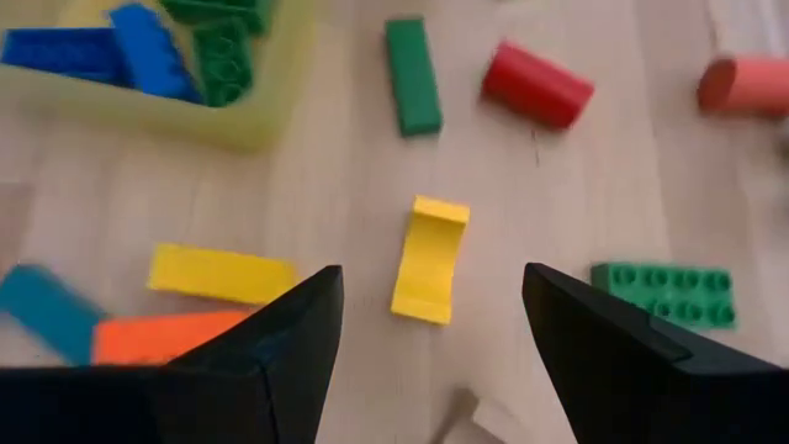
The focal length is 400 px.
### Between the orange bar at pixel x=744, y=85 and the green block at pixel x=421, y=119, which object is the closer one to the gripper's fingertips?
The green block.

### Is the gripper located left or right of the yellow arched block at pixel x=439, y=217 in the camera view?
Left.

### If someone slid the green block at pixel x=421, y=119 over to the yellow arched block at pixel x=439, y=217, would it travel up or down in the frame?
Down.

